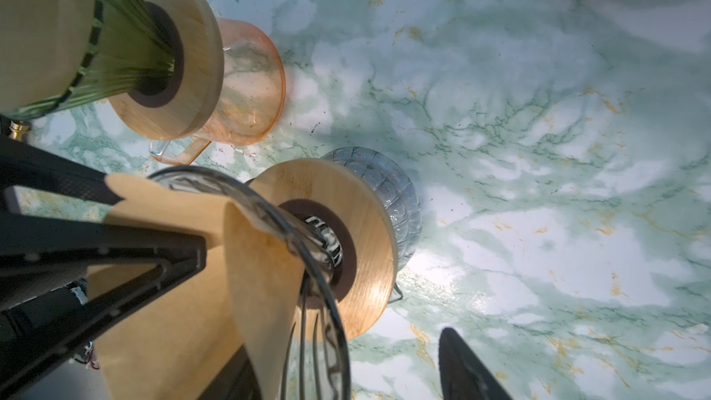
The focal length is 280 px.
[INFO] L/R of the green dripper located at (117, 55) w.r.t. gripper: Left.
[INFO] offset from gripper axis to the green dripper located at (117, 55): 11 cm left, 8 cm up.
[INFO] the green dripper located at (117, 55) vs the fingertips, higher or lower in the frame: Higher.
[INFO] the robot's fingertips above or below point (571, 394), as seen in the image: Above.
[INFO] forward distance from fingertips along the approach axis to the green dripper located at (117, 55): 8 cm.
